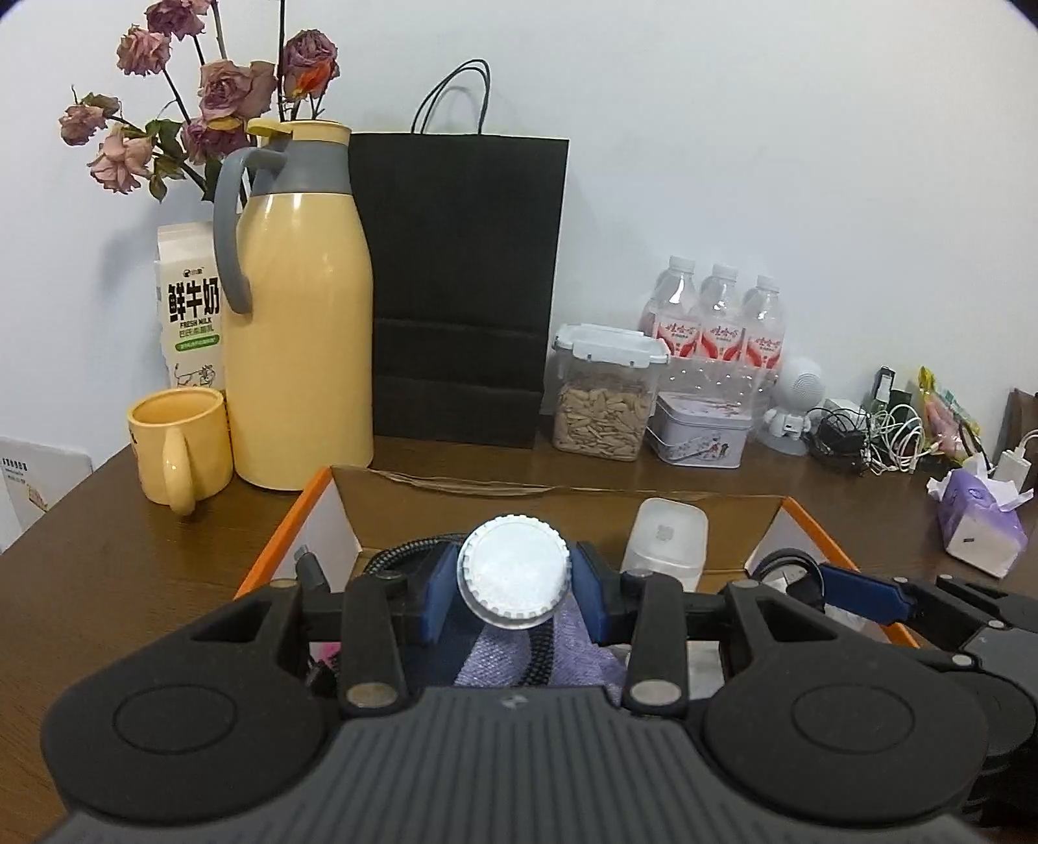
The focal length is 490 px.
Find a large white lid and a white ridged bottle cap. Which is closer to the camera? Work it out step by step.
Large white lid: pixel (603, 344), depth ≈ 46.6 cm
White ridged bottle cap: pixel (513, 563), depth ≈ 14.8 cm
Compare the depths: 14.8 < 46.6
Answer: white ridged bottle cap
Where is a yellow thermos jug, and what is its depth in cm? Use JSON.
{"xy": [293, 265], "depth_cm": 32.0}
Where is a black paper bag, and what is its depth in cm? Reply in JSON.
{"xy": [459, 215], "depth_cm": 43.9}
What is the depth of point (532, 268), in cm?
45.3
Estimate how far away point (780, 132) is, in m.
0.483
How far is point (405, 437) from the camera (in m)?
0.513
